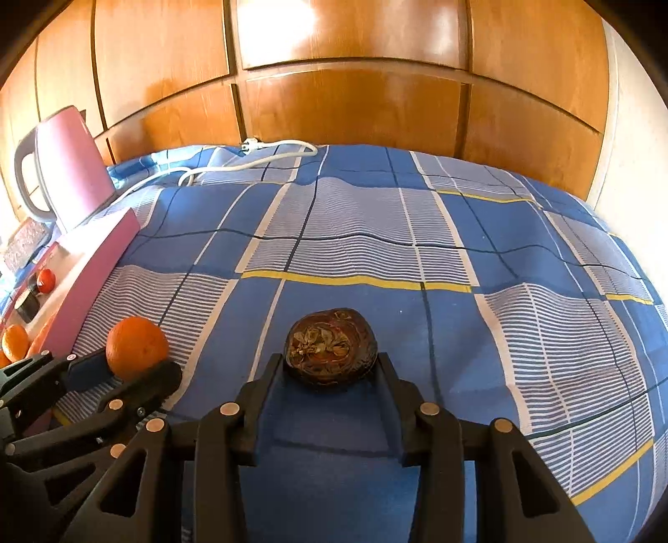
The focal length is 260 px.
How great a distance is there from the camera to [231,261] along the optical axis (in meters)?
0.190

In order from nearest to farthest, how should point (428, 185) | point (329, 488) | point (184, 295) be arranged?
1. point (329, 488)
2. point (184, 295)
3. point (428, 185)

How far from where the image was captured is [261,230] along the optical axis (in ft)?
0.708

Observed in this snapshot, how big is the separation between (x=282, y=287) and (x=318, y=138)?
34.6 cm

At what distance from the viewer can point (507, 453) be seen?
0.161ft

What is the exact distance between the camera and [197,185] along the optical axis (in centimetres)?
27.3

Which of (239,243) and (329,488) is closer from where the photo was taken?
(329,488)

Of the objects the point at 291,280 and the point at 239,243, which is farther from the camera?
the point at 239,243

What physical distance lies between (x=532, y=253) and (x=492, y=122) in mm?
311

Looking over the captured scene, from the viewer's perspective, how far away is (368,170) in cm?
30.1

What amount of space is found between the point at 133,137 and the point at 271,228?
509 millimetres

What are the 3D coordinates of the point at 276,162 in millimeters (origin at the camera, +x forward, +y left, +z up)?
(323, 73, 180)

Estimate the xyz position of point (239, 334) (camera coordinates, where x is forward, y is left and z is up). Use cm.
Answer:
(14.0, 5.1, -2.5)

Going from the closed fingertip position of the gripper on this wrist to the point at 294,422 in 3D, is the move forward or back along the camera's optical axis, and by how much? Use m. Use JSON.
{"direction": "back", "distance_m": 0.027}

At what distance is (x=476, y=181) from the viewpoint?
0.289 m

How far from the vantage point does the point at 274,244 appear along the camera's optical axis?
201mm

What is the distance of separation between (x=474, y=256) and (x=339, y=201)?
0.137m

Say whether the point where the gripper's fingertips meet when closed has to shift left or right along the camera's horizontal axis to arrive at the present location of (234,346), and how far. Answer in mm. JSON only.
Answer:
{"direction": "left", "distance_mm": 53}

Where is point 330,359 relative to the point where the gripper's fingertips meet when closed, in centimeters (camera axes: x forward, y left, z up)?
(-2.4, 0.0, 0.8)

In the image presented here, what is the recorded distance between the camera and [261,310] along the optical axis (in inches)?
5.99

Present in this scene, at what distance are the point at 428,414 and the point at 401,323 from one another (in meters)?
0.074

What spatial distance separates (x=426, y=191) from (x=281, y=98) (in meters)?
0.297

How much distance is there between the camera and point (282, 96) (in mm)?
337

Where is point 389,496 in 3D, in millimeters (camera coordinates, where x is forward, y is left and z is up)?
(74, -24, -80)

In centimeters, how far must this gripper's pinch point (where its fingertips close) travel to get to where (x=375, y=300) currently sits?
4.9

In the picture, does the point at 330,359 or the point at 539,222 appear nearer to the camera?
the point at 330,359

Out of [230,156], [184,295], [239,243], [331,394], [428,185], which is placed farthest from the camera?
[230,156]
